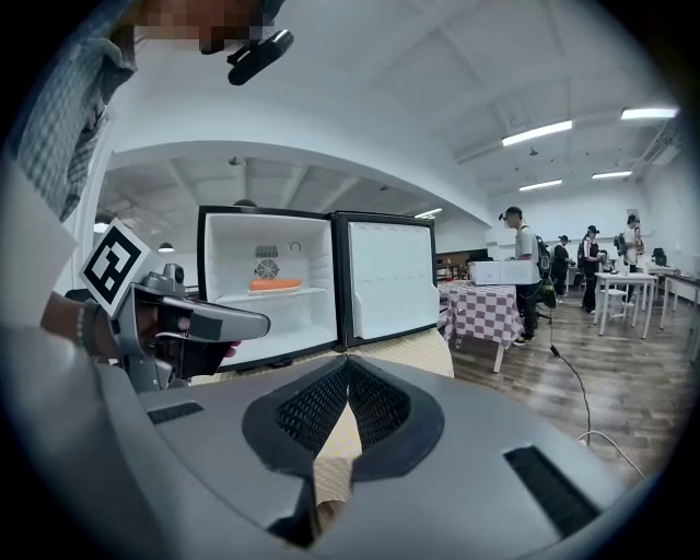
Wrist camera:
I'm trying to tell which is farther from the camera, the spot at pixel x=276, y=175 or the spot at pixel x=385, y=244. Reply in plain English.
Checking the spot at pixel x=276, y=175 against the spot at pixel x=385, y=244, the farther from the camera turns out to be the spot at pixel x=276, y=175.
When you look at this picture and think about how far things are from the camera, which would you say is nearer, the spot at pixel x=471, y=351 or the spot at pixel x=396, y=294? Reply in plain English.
Depth-wise, of the spot at pixel x=471, y=351 and the spot at pixel x=396, y=294, the nearer is the spot at pixel x=396, y=294.
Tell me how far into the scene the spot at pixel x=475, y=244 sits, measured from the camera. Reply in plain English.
In this image, the depth of the spot at pixel x=475, y=244 is roughly 4.54 metres.
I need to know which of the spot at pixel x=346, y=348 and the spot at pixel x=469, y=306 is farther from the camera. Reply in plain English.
In terms of distance to the camera, between the spot at pixel x=346, y=348 and the spot at pixel x=469, y=306 the larger belongs to the spot at pixel x=469, y=306.
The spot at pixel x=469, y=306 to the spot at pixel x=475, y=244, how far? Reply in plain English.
Straight-line distance, the spot at pixel x=469, y=306 to the spot at pixel x=475, y=244: 4.53 metres.
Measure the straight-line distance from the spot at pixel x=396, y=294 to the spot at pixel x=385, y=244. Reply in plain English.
The real-world distance between the spot at pixel x=396, y=294 and the spot at pixel x=385, y=244 is approximately 0.19 metres.
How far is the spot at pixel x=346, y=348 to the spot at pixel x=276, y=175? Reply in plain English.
Going straight from the spot at pixel x=346, y=348 to the spot at pixel x=276, y=175 covers 3.78 metres.
